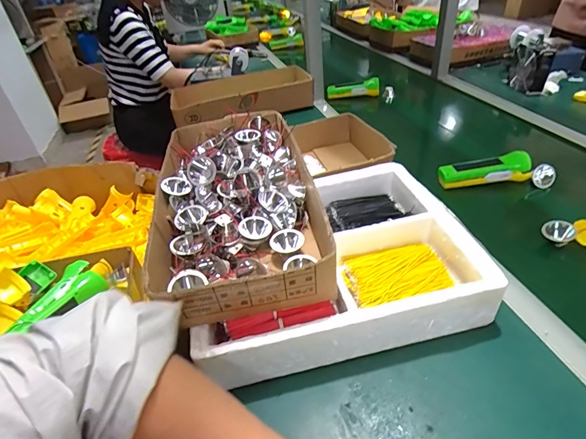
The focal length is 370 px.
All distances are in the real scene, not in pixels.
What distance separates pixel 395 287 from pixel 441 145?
0.976 meters

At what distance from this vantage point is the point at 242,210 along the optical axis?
21.27 inches

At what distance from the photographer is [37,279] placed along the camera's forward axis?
1.802 ft

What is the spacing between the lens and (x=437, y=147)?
1.318m

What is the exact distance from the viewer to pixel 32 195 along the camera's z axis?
2.930ft

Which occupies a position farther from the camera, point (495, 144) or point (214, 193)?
point (495, 144)

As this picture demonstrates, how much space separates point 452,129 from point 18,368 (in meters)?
1.305

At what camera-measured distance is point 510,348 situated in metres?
0.452

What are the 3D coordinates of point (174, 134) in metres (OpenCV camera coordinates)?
(-0.220, -0.158, 0.680)

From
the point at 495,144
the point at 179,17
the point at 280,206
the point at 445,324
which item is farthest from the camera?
the point at 179,17

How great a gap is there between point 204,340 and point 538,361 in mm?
397

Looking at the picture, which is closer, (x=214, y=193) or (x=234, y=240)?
(x=234, y=240)

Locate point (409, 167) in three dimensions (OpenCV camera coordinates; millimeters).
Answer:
(443, -200, 1398)

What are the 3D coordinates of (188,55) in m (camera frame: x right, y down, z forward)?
(-0.457, -0.718, 1.601)

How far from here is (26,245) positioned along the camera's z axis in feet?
2.418

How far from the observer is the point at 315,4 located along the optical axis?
968mm

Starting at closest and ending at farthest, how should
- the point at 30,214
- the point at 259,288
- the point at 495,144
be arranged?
the point at 259,288
the point at 30,214
the point at 495,144

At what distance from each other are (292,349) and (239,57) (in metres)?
1.038

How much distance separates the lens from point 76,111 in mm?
2477

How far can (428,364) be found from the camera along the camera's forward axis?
1.467ft

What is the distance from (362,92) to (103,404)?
3.623ft

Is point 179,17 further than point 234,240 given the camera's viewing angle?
Yes

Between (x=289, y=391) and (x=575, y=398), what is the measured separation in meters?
0.318
